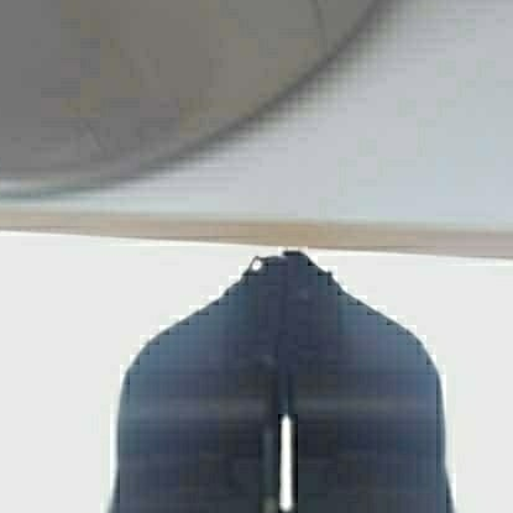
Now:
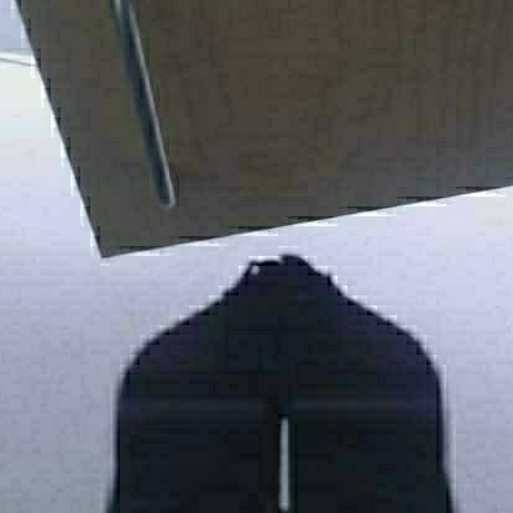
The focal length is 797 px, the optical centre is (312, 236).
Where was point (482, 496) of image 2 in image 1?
out of view
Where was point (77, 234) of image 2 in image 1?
[16, 426]
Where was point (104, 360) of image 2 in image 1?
out of view
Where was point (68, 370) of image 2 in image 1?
out of view
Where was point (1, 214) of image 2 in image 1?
out of view
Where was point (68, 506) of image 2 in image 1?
out of view
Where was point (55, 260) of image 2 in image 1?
out of view
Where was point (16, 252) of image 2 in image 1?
out of view
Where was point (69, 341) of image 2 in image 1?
out of view
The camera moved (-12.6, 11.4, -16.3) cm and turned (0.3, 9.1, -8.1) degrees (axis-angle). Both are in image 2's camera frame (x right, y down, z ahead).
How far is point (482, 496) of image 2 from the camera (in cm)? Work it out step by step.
Match in image 1: out of view, so can't triangulate
Estimated depth ~ 56.5 cm
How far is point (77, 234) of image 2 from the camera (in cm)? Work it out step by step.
Match in image 1: (16, 426)
Lens distortion: small
Corrected for the turn = (16, 426) rotated by (-0.3, -9.1, 8.1) degrees = (-166, 389)
Shift in x = -166 - 77 = -243 px
Pixels from centre = -166 - 312 = -478 px
Depth = (focal length * move right - pixels from centre * move ahead) / shift = (797 * (-12.6) - (-478) * (-16.3)) / (-243) = (-10042.2 - 7791.4) / (-243) = -17833.6 / (-243) = 73.4 cm
